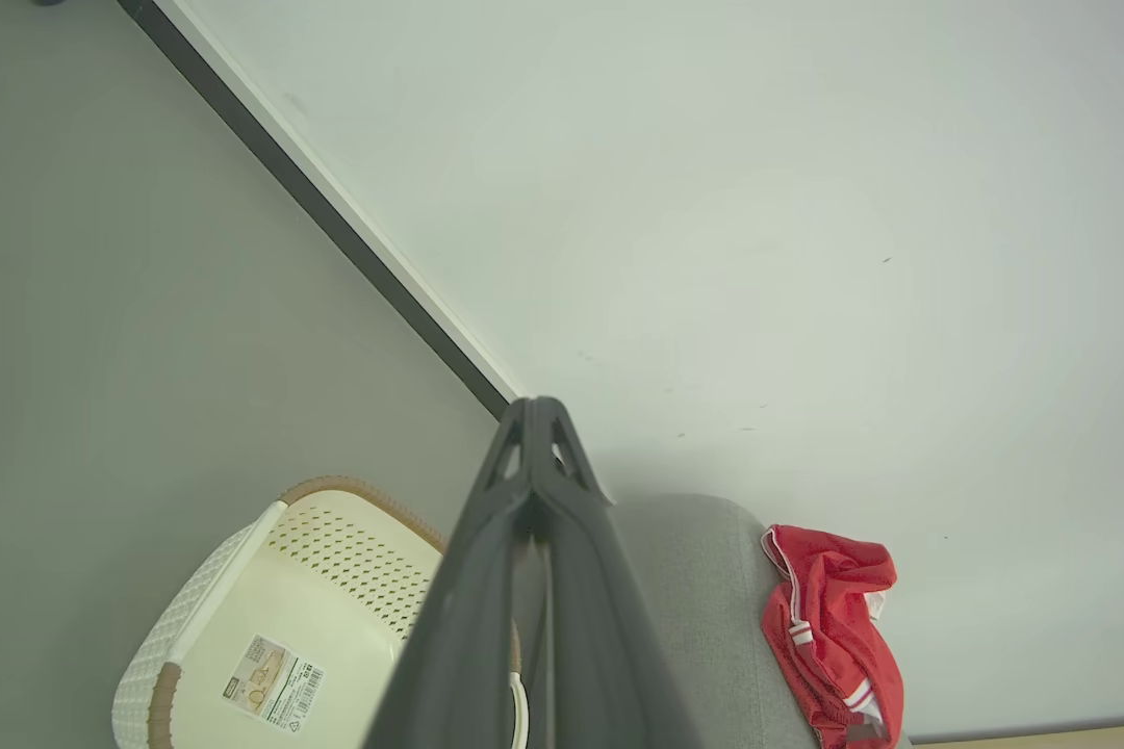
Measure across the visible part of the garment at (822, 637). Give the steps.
True size ~ 12.5 cm
Edges: (766, 637), (880, 637)
Size in the image = 880 - 766 = 114 px
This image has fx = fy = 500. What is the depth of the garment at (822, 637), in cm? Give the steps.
Depth = focal length * true size / size in the image = 500 * 12.5 / 114 = 54.8 cm
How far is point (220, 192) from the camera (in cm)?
58.3
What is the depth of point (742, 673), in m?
0.52
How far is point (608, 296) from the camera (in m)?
0.66
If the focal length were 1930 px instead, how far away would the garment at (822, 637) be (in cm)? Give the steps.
Depth = focal length * true size / size in the image = 1930 * 12.5 / 114 = 211.6 cm
